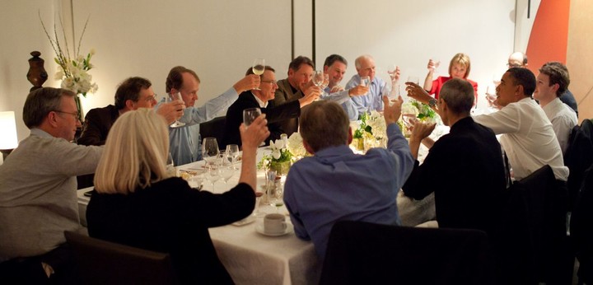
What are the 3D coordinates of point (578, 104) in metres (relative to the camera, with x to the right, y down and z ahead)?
(3.55, -0.48, 6.99)

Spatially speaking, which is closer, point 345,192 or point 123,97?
point 345,192

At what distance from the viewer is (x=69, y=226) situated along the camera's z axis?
2.55 m

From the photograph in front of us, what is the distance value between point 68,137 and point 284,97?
2.55 m

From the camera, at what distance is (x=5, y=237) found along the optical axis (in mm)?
2414

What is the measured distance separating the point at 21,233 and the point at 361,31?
5.77 m

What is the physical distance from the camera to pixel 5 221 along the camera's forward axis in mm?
2420

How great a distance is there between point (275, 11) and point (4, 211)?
4.55 meters

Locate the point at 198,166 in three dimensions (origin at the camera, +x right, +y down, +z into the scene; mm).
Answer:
(-618, 153, 3488)

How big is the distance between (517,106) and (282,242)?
6.57ft

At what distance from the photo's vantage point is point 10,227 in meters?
2.41

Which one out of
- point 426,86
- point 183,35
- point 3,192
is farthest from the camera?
point 426,86

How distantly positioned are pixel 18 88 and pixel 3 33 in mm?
491

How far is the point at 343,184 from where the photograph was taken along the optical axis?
2.01 meters

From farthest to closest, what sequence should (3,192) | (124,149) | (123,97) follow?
(123,97) > (3,192) > (124,149)

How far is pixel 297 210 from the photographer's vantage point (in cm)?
207

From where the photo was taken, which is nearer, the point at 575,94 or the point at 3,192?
the point at 3,192

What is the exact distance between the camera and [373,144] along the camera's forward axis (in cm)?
385

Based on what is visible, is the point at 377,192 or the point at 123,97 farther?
the point at 123,97

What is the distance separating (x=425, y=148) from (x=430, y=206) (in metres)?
1.16

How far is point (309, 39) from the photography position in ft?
22.6

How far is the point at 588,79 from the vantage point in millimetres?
6867

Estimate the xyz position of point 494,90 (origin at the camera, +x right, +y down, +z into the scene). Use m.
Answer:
(1.89, -0.50, 5.30)
